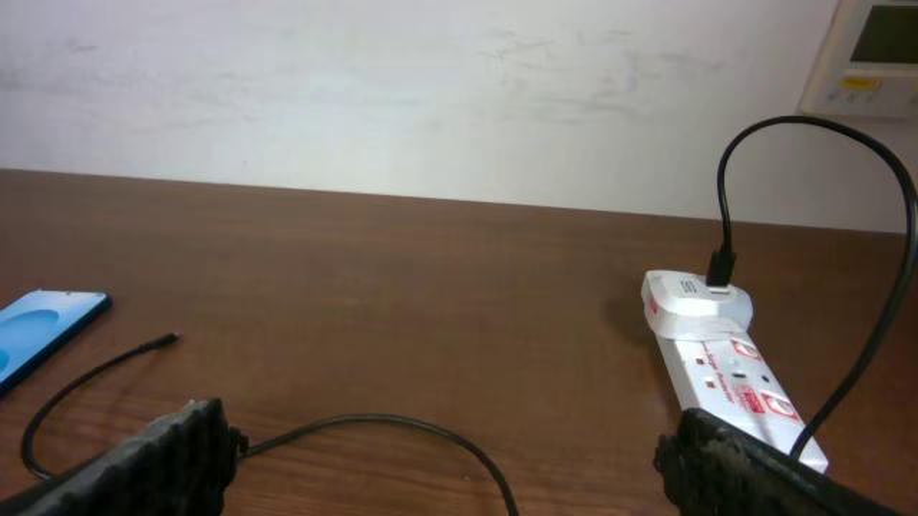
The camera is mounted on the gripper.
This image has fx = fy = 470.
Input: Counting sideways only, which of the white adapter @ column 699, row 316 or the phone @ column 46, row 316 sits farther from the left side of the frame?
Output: the white adapter
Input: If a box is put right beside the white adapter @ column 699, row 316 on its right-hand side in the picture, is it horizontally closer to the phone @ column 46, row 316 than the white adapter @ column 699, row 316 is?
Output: no
